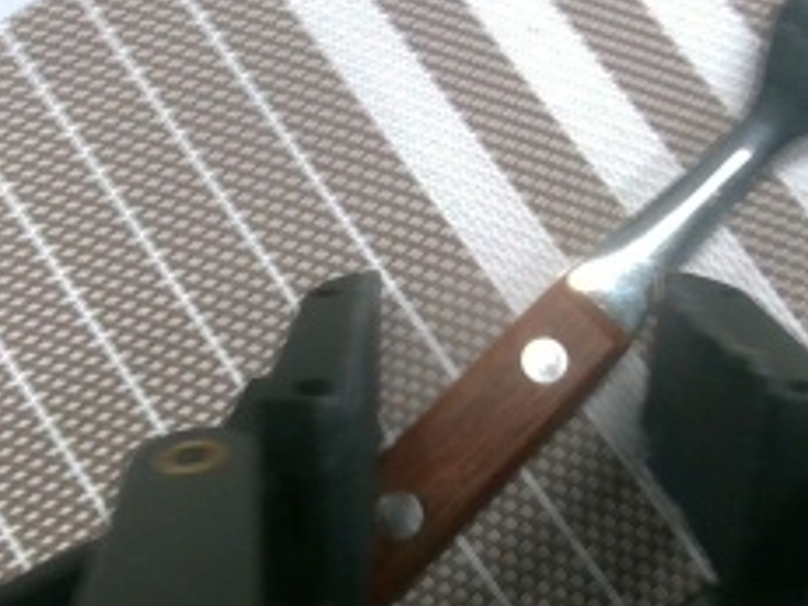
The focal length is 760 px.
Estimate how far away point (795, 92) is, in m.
0.113
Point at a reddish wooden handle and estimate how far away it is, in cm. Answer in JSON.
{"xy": [449, 460], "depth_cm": 10.1}
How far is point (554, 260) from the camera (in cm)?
11.1
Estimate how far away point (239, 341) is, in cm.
10.8
